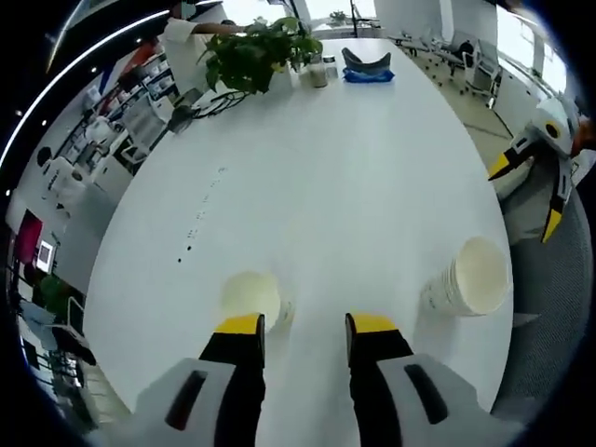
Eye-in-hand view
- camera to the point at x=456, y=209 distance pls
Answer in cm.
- ~25.8 cm
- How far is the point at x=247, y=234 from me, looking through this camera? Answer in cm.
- ~32.5 cm
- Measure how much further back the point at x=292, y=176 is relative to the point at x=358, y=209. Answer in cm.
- ~6.5 cm
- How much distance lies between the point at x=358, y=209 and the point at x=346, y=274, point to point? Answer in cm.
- ~10.4 cm
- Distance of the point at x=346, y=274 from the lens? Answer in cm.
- ~25.7 cm
